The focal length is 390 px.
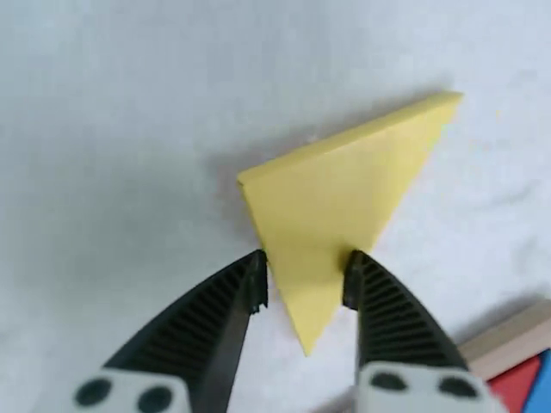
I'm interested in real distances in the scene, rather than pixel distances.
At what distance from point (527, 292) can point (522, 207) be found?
1.24 inches

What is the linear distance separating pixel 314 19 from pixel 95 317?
124 millimetres

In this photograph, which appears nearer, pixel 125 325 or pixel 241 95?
pixel 241 95

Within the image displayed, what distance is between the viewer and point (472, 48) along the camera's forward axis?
4.67 inches

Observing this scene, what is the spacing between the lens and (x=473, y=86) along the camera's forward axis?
0.397ft

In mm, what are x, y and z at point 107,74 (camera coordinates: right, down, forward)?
(-50, -39, 121)

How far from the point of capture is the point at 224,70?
0.393 feet

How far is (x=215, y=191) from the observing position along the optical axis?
0.422 feet

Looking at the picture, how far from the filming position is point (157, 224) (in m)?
0.132

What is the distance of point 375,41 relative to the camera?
0.386 ft

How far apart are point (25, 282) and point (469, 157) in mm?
156

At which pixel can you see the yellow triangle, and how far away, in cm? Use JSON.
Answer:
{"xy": [344, 194], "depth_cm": 12.3}

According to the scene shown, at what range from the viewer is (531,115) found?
0.123 m

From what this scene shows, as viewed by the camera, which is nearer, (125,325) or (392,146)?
(392,146)

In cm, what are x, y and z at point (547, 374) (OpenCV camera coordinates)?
(10.2, 6.4, 14.3)

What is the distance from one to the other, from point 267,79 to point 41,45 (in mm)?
69

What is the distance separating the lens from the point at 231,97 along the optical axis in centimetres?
12.2
